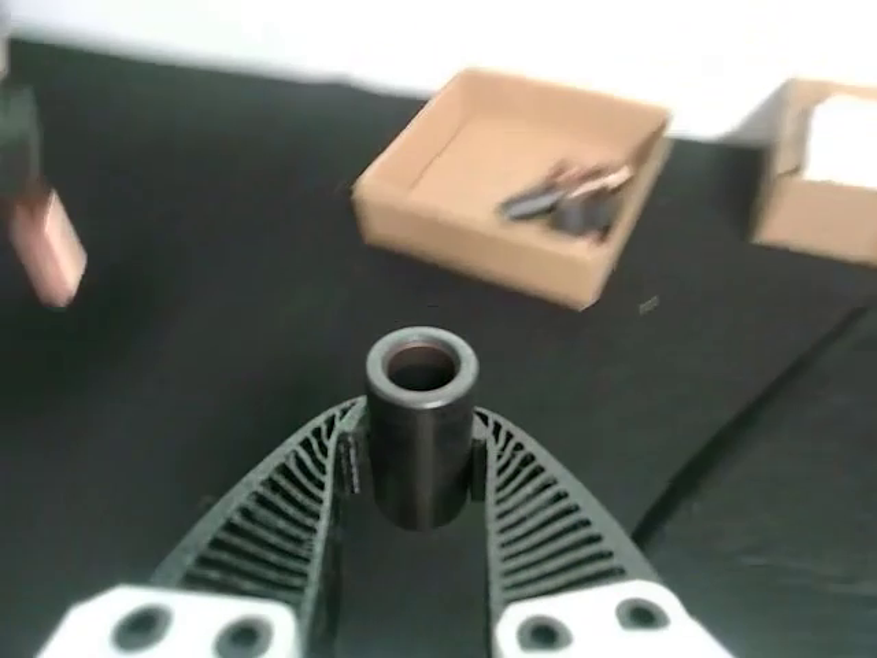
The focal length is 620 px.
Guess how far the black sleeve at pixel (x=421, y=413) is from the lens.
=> Approximately 10.3cm.
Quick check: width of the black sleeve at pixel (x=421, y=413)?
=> Approximately 1.9cm.
